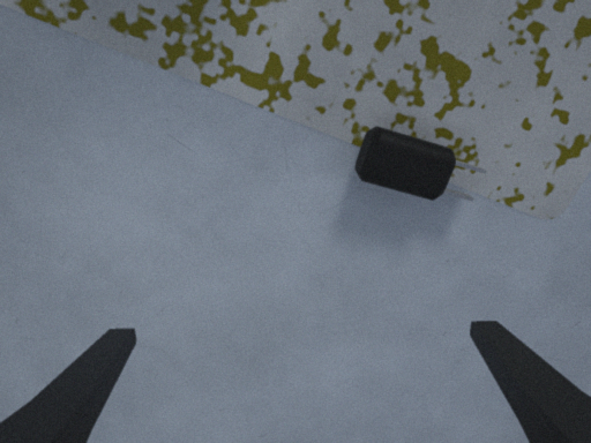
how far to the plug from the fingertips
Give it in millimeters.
~83 mm
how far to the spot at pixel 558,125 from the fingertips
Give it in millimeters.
~148 mm
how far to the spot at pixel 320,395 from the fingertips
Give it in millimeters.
~122 mm
